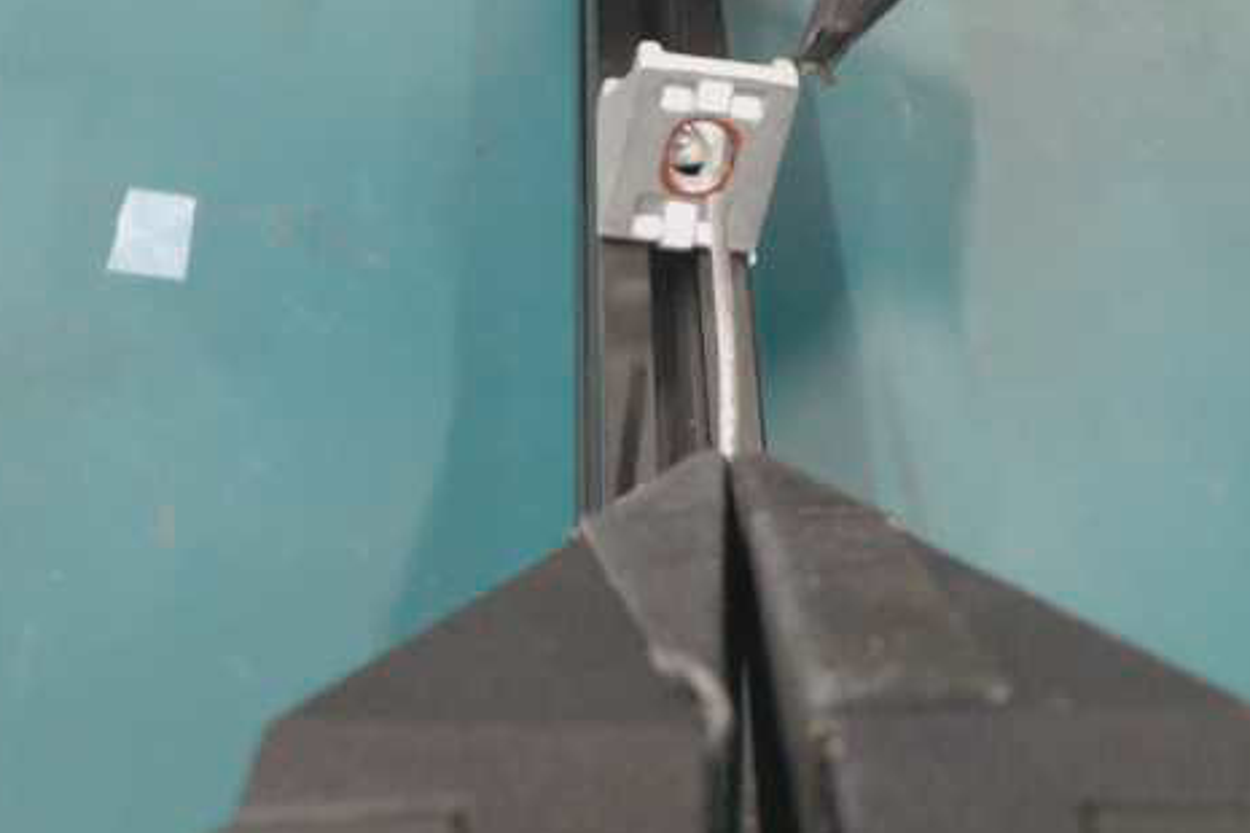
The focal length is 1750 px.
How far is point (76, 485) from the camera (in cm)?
22.3
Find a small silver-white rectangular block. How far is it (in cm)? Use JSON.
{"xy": [694, 130], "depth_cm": 20.6}
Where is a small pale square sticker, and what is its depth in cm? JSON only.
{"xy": [157, 218], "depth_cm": 25.7}
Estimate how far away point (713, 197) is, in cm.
21.4
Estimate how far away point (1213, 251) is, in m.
0.304
